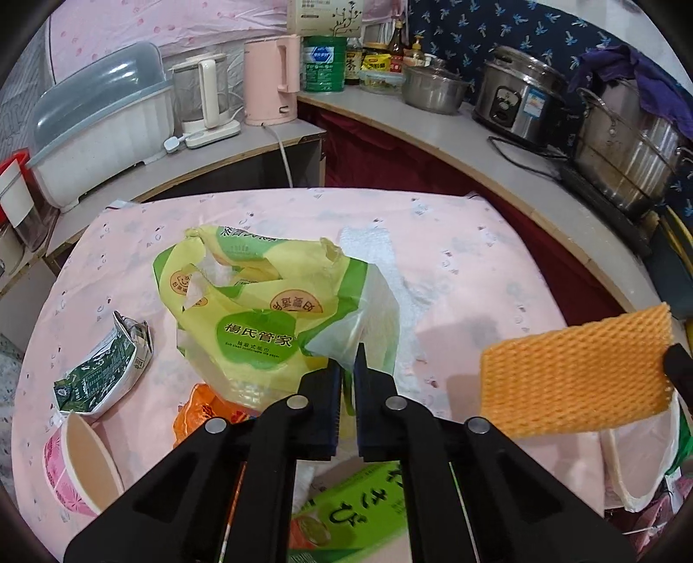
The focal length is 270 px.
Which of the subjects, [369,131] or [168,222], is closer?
[168,222]

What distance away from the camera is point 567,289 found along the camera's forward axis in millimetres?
342

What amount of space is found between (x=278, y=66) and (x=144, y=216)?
0.458 metres

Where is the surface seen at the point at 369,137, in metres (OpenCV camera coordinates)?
(0.050, -0.329, 0.547)

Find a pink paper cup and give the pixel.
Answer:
(78, 464)

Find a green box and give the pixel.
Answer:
[351,510]

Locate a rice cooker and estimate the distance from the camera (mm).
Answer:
(519, 100), 431 mm

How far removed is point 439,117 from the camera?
1.795 feet

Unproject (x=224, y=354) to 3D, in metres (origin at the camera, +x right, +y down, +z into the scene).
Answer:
(-0.055, 0.033, 0.107)

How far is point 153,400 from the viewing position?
0.152 metres

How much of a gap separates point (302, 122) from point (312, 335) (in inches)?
25.98

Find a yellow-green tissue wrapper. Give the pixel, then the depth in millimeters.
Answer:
[256, 303], 113 millimeters

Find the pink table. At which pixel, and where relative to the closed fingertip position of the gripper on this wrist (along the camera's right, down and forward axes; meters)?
(455, 242), offset (0.123, -0.079, 0.153)

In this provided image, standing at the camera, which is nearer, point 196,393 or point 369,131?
point 196,393

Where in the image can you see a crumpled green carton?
(103,372)

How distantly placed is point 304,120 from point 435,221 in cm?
57.3

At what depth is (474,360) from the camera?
0.196 meters

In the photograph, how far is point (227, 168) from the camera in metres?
0.472

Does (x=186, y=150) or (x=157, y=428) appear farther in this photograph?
(x=186, y=150)

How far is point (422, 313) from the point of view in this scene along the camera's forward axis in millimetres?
223

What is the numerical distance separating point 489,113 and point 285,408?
0.753m

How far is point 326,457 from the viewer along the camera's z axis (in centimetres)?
6.2

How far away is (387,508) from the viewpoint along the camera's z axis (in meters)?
0.107
